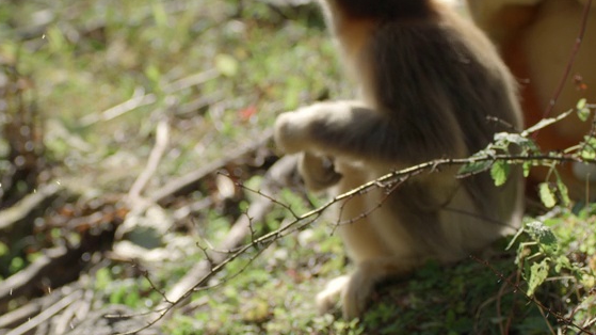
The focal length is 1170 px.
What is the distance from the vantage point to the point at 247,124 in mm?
6503

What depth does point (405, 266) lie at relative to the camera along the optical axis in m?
4.31

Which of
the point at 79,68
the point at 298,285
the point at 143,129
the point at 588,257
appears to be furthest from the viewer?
the point at 79,68

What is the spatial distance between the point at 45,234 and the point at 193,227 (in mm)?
840

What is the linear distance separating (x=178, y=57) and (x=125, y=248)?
2.79 metres

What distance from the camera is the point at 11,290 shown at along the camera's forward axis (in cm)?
526

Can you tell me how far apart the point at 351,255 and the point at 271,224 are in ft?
3.06

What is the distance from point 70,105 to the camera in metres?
7.62

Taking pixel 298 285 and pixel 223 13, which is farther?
pixel 223 13

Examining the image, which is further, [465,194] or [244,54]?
[244,54]

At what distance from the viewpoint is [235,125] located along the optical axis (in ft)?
21.5

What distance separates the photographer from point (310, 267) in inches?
200

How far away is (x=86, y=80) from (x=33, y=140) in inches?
65.1

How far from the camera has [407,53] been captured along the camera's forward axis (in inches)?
170

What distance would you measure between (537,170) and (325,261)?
39.1 inches

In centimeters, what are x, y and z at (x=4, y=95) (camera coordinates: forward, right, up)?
(645, -164, 41)

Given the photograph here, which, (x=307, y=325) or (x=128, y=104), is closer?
(x=307, y=325)

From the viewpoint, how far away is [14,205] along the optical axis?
6275 mm

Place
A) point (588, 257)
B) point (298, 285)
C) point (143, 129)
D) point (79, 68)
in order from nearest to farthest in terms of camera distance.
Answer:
point (588, 257) → point (298, 285) → point (143, 129) → point (79, 68)

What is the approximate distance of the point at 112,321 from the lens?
462 cm

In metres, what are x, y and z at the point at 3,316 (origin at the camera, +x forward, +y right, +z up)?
(5.20, -1.33, -0.68)

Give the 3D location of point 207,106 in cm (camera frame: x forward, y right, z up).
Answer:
(709, -55, 37)

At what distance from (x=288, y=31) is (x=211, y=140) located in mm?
1478
